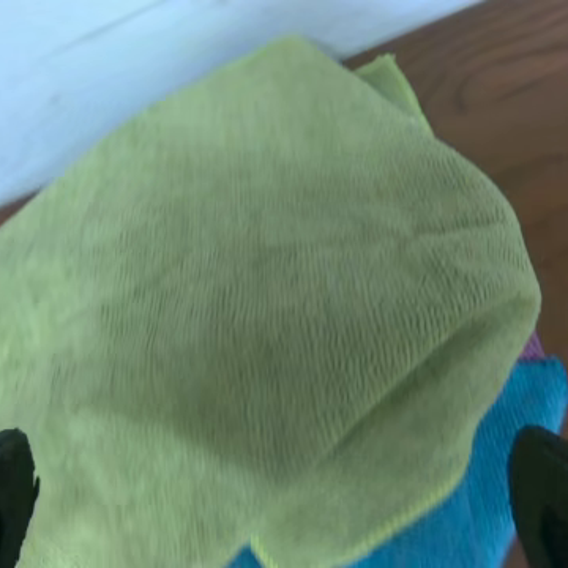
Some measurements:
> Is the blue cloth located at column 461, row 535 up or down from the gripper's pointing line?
down
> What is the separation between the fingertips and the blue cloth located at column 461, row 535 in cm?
10.8
